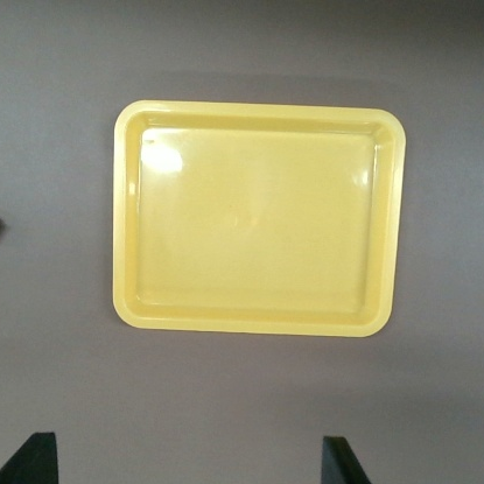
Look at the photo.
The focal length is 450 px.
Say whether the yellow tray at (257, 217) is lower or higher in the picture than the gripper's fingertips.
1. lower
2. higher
2

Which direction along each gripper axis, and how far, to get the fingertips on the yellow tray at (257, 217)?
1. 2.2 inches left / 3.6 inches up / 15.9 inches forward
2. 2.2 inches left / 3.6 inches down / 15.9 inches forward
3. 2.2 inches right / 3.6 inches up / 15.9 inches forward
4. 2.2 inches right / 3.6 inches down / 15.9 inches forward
3

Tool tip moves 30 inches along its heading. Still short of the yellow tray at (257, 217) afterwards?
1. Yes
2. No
2

